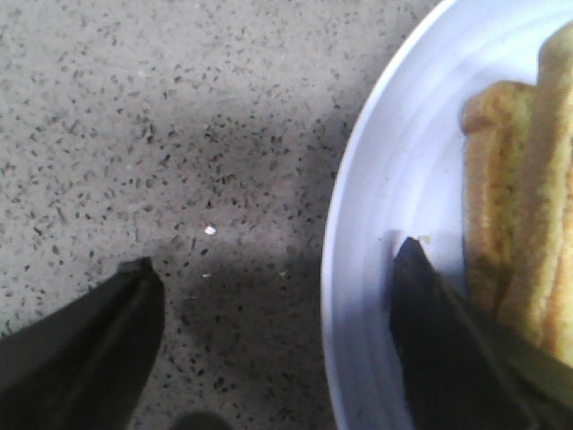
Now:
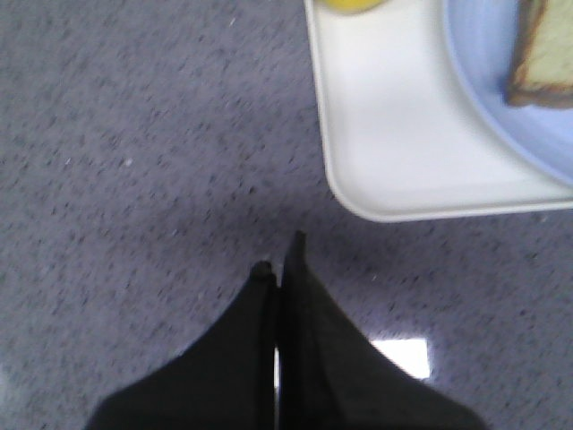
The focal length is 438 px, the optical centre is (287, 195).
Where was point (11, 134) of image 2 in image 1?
out of view
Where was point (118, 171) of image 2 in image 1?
out of view
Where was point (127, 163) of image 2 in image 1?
out of view
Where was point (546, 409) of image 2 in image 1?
out of view
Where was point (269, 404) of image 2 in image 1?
on the gripper
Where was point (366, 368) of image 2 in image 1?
on the gripper
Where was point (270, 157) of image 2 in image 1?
out of view
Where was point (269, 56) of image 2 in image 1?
out of view
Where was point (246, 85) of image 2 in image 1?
out of view
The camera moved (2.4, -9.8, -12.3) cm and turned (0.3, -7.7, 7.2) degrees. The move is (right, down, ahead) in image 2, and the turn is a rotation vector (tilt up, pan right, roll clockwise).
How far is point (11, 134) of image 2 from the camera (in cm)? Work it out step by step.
Same point in image 1: out of view, so can't triangulate
Depth ~ 30.0 cm
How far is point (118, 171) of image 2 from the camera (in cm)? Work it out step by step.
Same point in image 1: out of view, so can't triangulate
Depth ~ 29.0 cm
